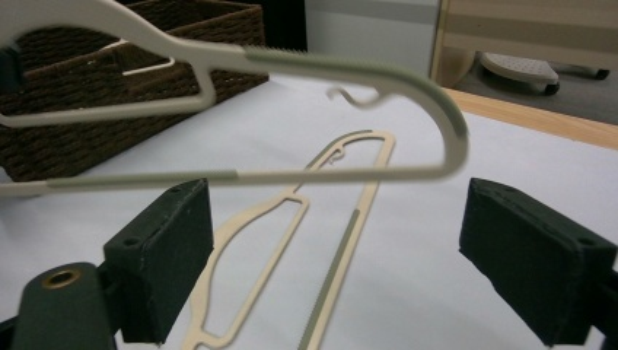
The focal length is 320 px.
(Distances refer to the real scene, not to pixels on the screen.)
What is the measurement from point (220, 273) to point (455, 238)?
0.197 m

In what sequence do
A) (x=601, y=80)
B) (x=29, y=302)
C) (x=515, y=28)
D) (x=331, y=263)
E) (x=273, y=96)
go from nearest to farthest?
(x=29, y=302)
(x=331, y=263)
(x=273, y=96)
(x=515, y=28)
(x=601, y=80)

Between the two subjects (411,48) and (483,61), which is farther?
(483,61)

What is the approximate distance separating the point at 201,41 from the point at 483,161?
387 mm

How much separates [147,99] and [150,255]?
40.6 centimetres

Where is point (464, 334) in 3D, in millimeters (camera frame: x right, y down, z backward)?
(102, 105, -206)

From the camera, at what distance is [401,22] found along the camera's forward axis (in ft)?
4.651

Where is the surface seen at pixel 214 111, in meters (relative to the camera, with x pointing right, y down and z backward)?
(-0.141, -0.096, -0.480)

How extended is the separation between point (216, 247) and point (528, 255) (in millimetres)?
248

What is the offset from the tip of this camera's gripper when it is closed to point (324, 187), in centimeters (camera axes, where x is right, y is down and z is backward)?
(0.8, 0.7, -21.6)

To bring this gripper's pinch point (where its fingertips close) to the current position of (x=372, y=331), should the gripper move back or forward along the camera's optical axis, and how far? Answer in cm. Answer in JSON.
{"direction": "forward", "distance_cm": 10.1}

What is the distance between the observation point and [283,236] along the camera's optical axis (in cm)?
28.1

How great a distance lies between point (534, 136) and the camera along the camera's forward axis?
35.9 cm

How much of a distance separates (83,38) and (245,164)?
424 mm

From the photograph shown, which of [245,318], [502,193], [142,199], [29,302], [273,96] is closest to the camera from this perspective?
[29,302]

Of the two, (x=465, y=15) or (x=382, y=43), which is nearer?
(x=465, y=15)

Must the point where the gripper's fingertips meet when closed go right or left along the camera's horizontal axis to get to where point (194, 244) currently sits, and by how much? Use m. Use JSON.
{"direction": "left", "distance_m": 0.040}

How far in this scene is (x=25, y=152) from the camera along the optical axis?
340 mm

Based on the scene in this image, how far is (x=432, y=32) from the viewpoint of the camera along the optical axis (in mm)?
1368

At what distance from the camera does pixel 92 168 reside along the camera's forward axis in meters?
0.394

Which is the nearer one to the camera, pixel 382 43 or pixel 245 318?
pixel 245 318

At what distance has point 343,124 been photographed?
417mm

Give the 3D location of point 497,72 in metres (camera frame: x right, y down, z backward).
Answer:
(1.004, -0.543, -1.667)

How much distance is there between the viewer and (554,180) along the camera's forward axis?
30.5cm

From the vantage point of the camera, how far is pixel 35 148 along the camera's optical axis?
0.344 m

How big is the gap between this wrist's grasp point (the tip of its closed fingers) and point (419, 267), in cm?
16.9

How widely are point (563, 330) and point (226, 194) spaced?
0.986ft
